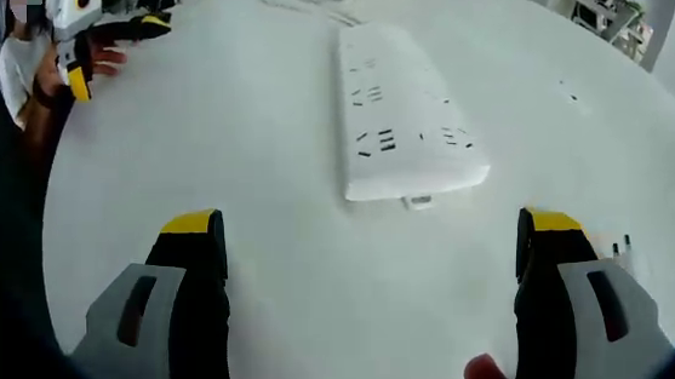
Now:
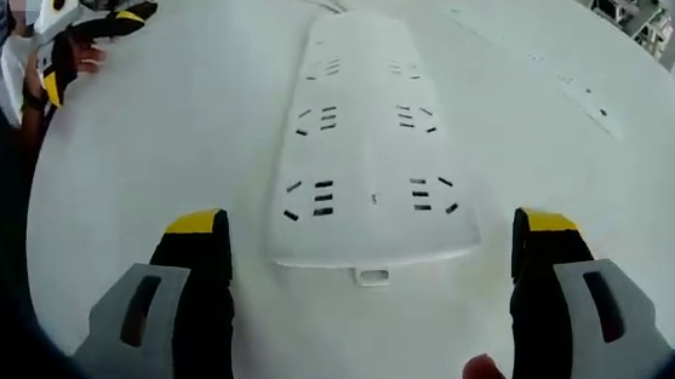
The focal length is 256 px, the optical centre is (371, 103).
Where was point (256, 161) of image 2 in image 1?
[312, 138]
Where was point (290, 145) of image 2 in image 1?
[351, 117]
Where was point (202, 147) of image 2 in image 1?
[258, 131]
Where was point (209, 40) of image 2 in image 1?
[236, 47]
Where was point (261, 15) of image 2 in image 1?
[282, 26]
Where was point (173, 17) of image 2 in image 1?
[190, 26]
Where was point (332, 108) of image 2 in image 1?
[378, 91]
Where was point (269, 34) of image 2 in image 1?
[296, 42]
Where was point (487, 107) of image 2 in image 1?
[484, 95]
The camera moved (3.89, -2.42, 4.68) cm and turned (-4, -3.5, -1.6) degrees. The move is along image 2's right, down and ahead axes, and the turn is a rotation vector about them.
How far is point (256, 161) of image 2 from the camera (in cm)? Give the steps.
Same point in image 1: (312, 138)
Lens distortion: too large to triangulate
Depth by eye: about 14.7 cm
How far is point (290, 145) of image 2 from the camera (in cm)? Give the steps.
Same point in image 1: (351, 117)
Lens distortion: small
Corrected for the turn = (351, 117) rotated by (4, 3.5, 1.6) degrees = (367, 99)
Parallax in x = 367 - 290 = 77 px
Pixels from centre = 367 - 371 = -4 px
Depth = (focal length * move right - pixels from centre * move ahead) / parallax = (256 * 3.89 - (-4) * 4.68) / 77 = (995.84 - (-18.72)) / 77 = 1014.56 / 77 = 13.2 cm
